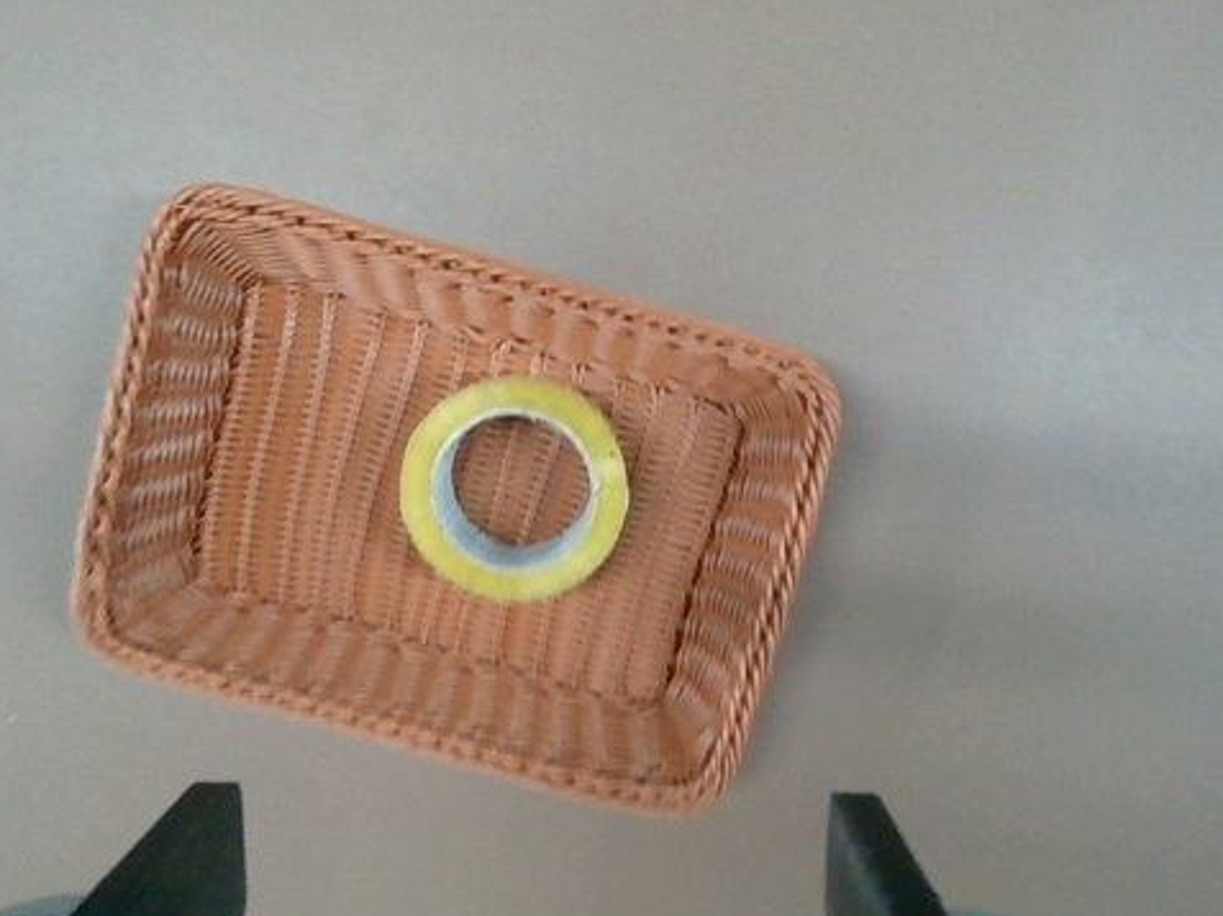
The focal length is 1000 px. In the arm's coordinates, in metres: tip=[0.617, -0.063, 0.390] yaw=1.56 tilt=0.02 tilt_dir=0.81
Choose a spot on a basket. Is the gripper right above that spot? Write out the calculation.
Basket: at (183, 460)
Spot straight below the gripper: (573, 517)
Gap right in the picture ≈ -0.205 m
Gap up in the picture ≈ 0.036 m
Picture right, in the arm's axes = (cos(yaw), sin(yaw)) = (cos(1.56), sin(1.56)) = (0.011, 1.000)
Picture up, in the arm's axes = (-sin(yaw), cos(yaw)) = (-1.000, 0.011)
Move = gap right × picture right + gap up × picture up = -0.205 × (0.011, 1.000) + 0.036 × (-1.000, 0.011) = (-0.038, -0.205) m
New position = tip + move = (0.617, -0.063) + (-0.038, -0.205) = (0.579, -0.268) m
Distance to move = √((-0.038)² + (-0.205)²) = 0.208 m
Lined up (within 0.02 m)? 0.208 ≥ 0.02, so no
